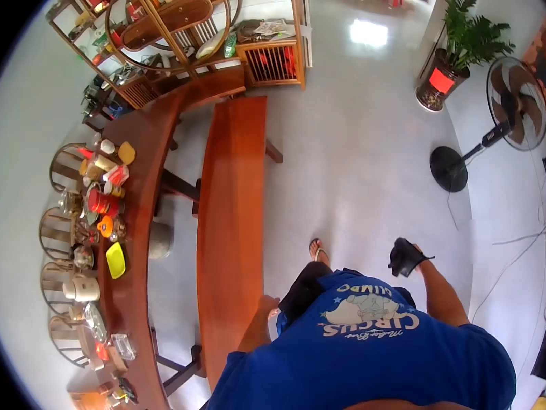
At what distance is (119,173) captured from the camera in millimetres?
905

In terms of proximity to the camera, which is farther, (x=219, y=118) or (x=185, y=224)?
(x=185, y=224)

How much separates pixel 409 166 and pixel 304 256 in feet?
3.537

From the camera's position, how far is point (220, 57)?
135.7 cm

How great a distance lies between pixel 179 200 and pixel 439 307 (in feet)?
6.084

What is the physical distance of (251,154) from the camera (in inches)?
44.14

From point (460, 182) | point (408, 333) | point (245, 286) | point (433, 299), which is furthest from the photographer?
point (460, 182)

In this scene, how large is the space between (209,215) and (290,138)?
89.2 cm

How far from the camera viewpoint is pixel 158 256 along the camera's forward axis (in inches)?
59.33

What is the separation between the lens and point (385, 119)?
1451 mm

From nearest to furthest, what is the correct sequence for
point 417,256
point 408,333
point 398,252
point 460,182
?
point 408,333, point 417,256, point 398,252, point 460,182

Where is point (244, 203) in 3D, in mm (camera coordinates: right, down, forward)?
(-146, -8, 1073)

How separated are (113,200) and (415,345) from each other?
1.198 meters

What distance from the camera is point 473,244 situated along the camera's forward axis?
1113 mm

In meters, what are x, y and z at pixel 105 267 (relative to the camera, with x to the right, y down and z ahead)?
(-0.965, 0.336, 0.866)

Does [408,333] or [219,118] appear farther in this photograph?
[219,118]

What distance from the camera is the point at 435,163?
1319 mm

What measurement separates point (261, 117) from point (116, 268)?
45.59 inches

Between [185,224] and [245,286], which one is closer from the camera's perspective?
[245,286]

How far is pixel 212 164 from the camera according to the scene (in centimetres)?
118.0

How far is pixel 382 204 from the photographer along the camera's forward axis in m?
1.354

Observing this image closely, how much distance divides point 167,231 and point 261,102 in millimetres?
1296

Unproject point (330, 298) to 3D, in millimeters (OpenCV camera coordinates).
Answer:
(107, 180, 364)
